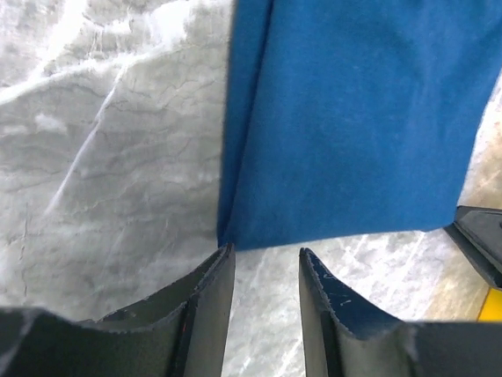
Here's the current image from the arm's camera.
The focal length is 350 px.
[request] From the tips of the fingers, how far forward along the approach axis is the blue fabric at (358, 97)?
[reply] Roughly 7.5 cm
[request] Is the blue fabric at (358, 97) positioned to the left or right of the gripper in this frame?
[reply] Right
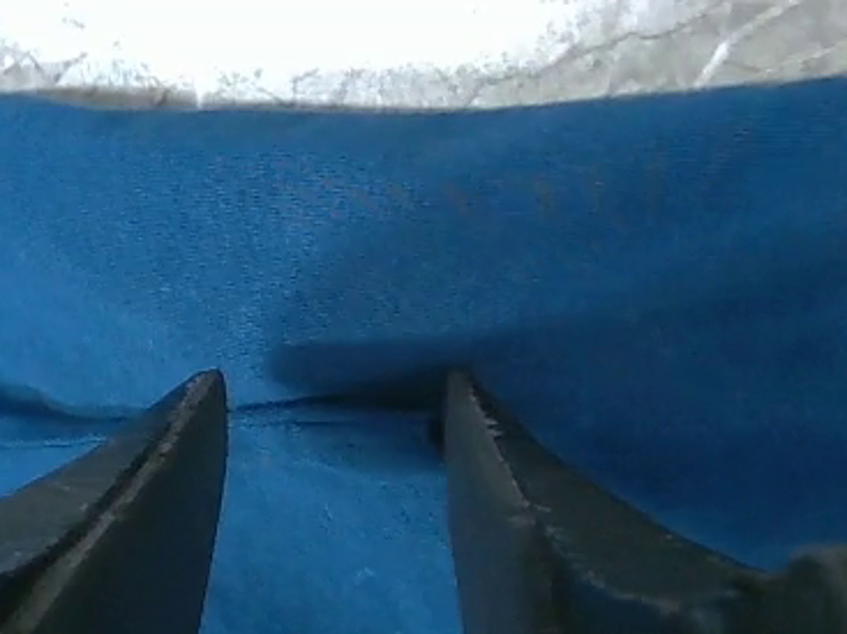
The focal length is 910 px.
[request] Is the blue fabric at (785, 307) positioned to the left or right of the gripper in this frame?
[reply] Right
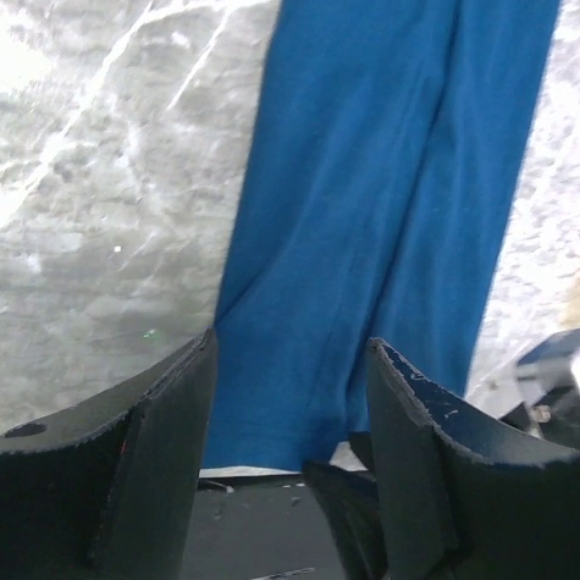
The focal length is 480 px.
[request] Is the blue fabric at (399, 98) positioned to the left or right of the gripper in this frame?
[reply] Right
